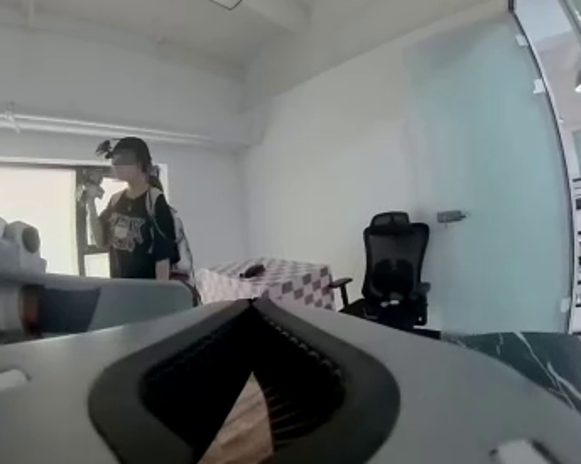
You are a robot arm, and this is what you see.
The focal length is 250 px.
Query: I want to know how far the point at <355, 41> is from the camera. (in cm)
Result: 200.9
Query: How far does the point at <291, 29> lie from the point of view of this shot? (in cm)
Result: 228.9
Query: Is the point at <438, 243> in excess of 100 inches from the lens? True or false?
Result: false
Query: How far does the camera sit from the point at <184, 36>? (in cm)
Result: 230.1
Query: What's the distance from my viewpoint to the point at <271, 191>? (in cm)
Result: 308.0
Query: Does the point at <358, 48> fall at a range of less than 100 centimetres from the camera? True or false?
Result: false
